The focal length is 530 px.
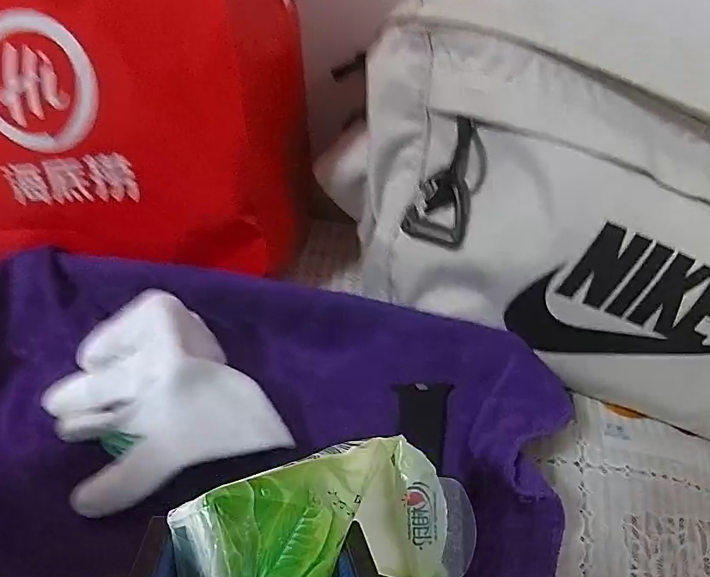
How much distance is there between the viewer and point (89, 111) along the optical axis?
0.774ft

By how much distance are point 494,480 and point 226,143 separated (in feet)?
0.64

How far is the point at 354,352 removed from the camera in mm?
274

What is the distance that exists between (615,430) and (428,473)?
0.569 feet

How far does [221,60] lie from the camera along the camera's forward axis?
0.22 meters

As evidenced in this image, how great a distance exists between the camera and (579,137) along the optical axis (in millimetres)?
222

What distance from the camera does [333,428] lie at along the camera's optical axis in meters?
0.25

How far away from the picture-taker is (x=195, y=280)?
283mm

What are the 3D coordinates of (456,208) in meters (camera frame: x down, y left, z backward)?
(-0.039, -0.049, -0.248)

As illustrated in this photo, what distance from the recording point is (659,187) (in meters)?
0.21

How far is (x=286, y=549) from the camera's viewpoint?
10.0 centimetres

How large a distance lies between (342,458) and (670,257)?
18.6 centimetres

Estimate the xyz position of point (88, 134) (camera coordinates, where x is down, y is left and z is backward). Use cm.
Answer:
(-8.7, 13.4, -24.6)

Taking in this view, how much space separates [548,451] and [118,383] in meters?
0.21

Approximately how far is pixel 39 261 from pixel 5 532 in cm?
17.5

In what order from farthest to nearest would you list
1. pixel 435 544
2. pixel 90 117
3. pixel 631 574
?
pixel 90 117
pixel 631 574
pixel 435 544

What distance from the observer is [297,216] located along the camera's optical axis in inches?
13.45

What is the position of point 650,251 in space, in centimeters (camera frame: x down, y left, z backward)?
(-2.4, -13.7, -21.8)

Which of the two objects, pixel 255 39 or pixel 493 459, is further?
pixel 255 39

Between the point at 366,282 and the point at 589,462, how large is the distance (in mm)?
154

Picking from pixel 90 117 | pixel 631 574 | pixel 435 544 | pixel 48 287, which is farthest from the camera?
pixel 48 287

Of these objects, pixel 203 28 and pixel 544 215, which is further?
pixel 544 215

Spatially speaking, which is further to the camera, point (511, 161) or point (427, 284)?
point (427, 284)
